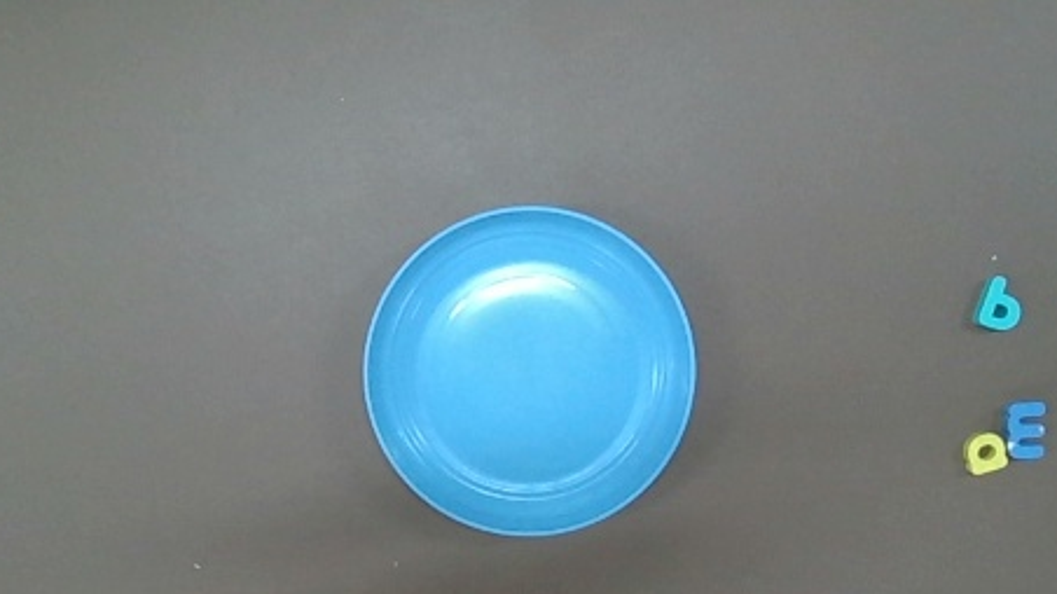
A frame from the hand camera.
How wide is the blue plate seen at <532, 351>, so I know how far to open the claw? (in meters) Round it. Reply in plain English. The estimated width of the blue plate seen at <532, 351> is 0.20 meters.
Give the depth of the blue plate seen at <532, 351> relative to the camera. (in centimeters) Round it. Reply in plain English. The z-distance from the camera to the blue plate seen at <532, 351> is 56 centimeters.
